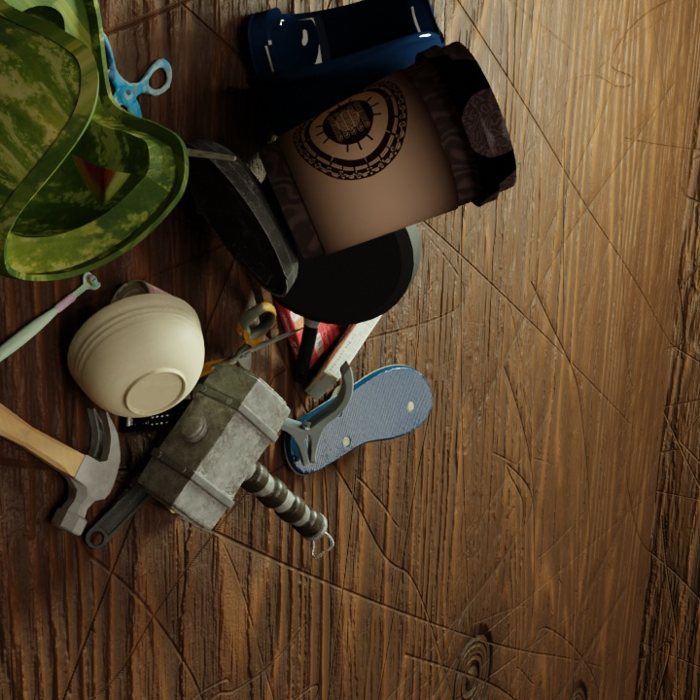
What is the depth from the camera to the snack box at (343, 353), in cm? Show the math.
Opposite edges: (364, 321), (311, 397)
True span across the view ≈ 13.5 cm
Apparent span = √((364 − 311)² + (397 − 321)²) = 93 px
Focal length ≈ 890 px
Depth = focal length × true span / apparent span = 890 × 13.5 / 93 = 129.2 cm
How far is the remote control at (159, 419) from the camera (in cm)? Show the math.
Opposite edges: (117, 426), (188, 405)
True span across the view ≈ 8.9 cm
Apparent span = √((188 − 117)² + (426 − 405)²) = 74 px
Depth = focal length × true span / apparent span = 890 × 8.9 / 74 = 107.0 cm
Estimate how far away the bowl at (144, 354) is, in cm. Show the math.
Opposite edges: (66, 354), (204, 354)
True span across the view ≈ 14.6 cm
Apparent span = 204 − 66 = 138 px
Depth = focal length × true span / apparent span = 890 × 14.6 / 138 = 94.2 cm
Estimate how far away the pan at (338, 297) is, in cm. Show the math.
Opposite edges: (294, 354), (419, 240)
True span across the view ≈ 21.7 cm
Apparent span = √((419 − 294)² + (354 − 240)²) = 169 px
Depth = focal length × true span / apparent span = 890 × 21.7 / 169 = 114.3 cm
